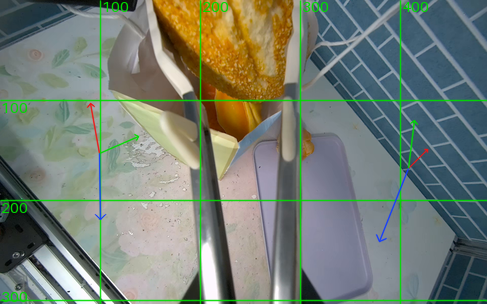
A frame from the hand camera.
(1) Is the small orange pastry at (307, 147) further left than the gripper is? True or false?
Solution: False
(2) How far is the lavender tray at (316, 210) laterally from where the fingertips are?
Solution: That's 18.0 cm to the right.
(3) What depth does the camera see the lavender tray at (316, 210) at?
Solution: Looks like 44.4 cm.
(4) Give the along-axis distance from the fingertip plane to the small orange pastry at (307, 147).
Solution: Something like 32.1 cm.
